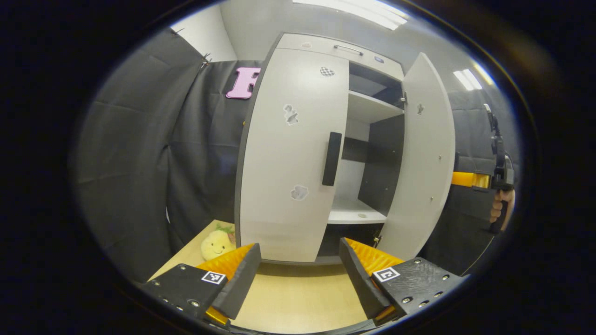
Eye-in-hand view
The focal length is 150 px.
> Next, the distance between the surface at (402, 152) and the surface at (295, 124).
The distance is about 0.409 meters.
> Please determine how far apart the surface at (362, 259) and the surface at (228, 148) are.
They're about 0.985 meters apart.
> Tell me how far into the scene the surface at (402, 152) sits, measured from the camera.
It's about 0.449 meters away.
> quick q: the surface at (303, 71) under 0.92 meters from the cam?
yes
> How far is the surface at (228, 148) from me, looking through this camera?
0.905 meters, roughly.
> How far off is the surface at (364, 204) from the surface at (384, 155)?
They're about 0.292 meters apart.
